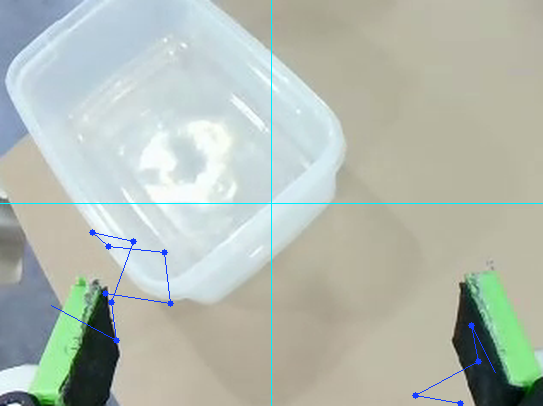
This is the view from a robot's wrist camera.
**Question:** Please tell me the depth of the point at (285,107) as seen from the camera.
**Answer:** Roughly 559 mm.

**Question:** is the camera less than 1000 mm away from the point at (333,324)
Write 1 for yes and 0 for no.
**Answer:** 1

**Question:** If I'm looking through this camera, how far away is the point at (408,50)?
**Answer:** Roughly 638 mm.

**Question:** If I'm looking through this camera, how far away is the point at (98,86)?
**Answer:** Roughly 683 mm.

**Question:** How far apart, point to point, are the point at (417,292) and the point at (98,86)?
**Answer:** Roughly 415 mm.

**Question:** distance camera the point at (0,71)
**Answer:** Roughly 2113 mm.

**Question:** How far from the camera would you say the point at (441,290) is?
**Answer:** Roughly 532 mm.

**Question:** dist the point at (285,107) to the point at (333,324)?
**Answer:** Roughly 200 mm.

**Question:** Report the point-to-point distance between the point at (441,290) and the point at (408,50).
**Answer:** Roughly 262 mm.

